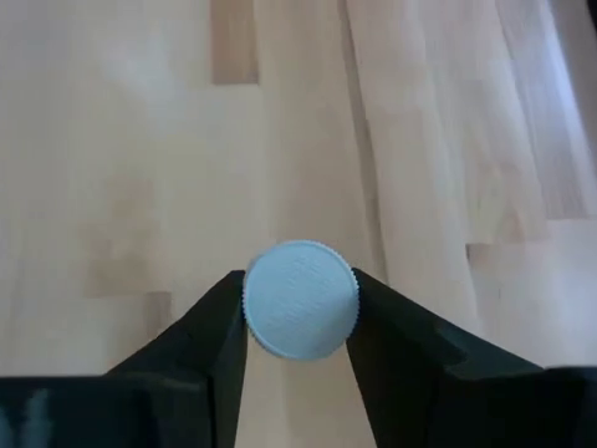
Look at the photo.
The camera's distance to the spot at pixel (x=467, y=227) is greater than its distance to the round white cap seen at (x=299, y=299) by 103 mm.
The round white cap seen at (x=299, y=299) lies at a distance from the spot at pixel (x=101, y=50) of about 171 mm.
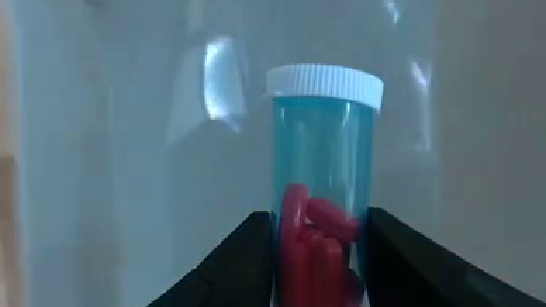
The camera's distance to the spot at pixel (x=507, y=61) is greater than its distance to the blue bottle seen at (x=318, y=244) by 81 mm.
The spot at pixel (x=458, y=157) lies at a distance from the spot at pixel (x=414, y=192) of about 21 mm.
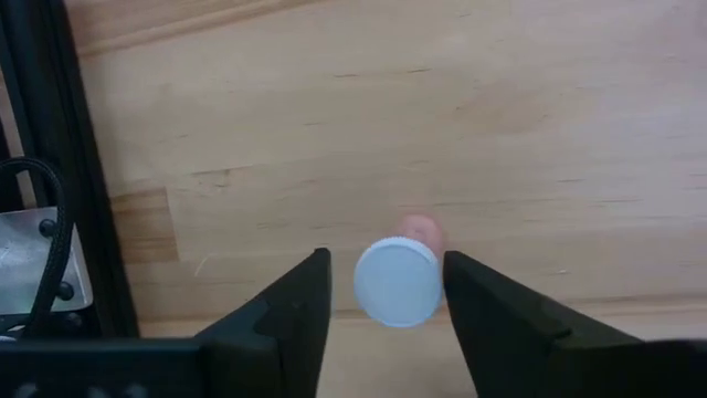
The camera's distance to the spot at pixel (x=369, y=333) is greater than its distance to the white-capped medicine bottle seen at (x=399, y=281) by 70 mm.
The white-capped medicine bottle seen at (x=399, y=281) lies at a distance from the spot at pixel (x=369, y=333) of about 82 mm.
